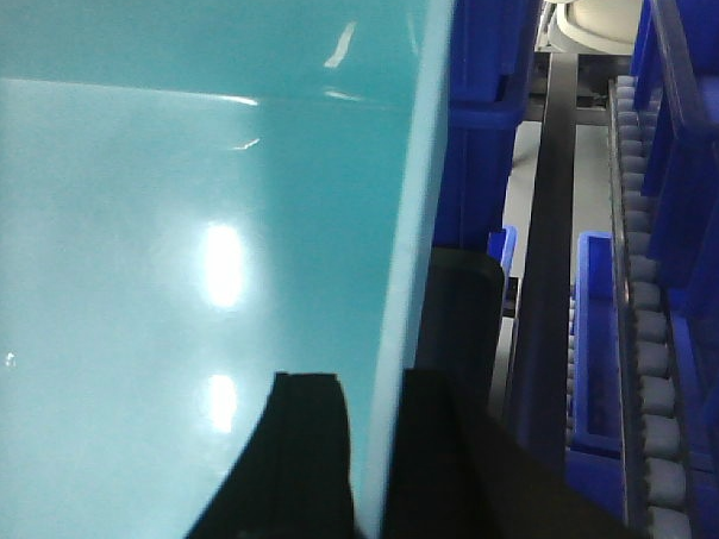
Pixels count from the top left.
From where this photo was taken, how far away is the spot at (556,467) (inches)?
About 16.1 in.

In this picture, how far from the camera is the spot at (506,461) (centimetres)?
About 8.1 cm.

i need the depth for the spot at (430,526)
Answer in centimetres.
About 7.4 cm.

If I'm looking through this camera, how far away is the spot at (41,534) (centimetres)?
About 20.1 cm.

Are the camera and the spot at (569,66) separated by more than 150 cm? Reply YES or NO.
NO.

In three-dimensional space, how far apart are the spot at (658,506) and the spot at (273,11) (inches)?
About 15.0 in.

